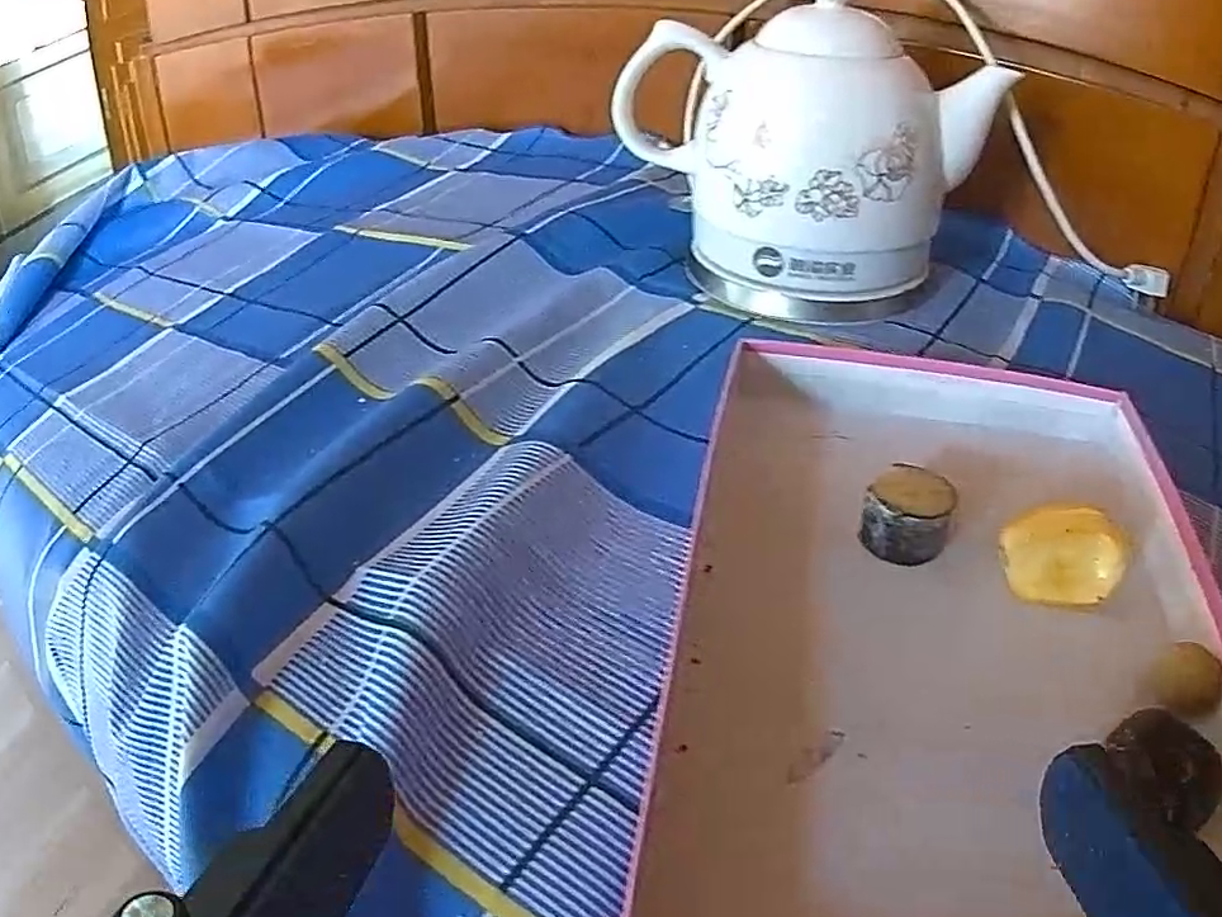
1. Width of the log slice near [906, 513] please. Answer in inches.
1.3 inches
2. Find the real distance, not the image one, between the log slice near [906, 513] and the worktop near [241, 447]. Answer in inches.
11.7 inches
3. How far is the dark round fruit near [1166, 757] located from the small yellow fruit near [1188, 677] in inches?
1.8 inches
